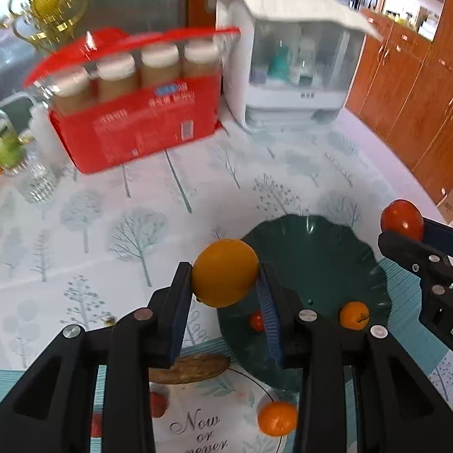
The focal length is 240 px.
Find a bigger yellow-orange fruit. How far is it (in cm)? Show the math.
Pixel: (226, 269)
Endpoints: (204, 303), (244, 243)
Size in the image = √((244 − 204)² + (303 − 243)²) = 72 px
Actual size ≈ 3.5 cm
Distance from the camera = focal length × actual size / size in the image = 240 × 3.5 / 72 = 11.7 cm
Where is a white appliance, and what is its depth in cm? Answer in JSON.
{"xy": [289, 71], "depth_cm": 38.0}
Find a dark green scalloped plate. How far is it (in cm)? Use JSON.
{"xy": [317, 257], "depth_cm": 31.3}
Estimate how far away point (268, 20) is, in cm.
28.8
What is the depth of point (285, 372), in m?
0.219
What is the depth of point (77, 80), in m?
0.249
